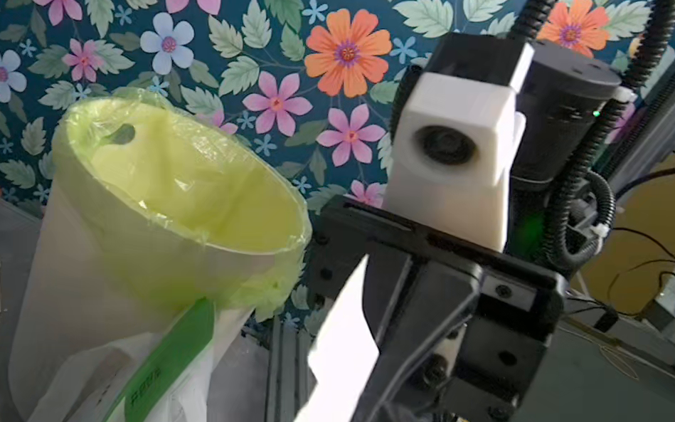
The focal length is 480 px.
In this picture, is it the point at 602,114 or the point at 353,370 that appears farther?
the point at 602,114

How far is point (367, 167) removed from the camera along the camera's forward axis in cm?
78.5

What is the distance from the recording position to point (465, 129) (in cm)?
17.1

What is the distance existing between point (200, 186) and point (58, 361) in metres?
0.26

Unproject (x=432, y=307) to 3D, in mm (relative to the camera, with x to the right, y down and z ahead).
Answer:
(33, 34, 207)

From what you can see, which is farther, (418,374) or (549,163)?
(549,163)

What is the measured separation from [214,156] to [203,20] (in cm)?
22.5

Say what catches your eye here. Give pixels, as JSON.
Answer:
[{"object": "receipt", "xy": [332, 393]}]

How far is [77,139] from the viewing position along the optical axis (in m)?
0.42

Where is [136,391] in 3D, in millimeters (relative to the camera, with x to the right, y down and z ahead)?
(-123, 105, 283)

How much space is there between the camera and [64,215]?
36.7 cm

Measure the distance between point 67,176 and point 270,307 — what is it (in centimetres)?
20.5

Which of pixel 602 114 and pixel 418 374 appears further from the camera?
pixel 602 114

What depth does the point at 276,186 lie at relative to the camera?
0.54 meters

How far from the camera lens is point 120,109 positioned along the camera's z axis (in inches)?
20.14

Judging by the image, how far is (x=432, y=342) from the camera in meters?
0.20

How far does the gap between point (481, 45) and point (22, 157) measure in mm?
800

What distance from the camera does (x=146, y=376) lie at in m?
0.29
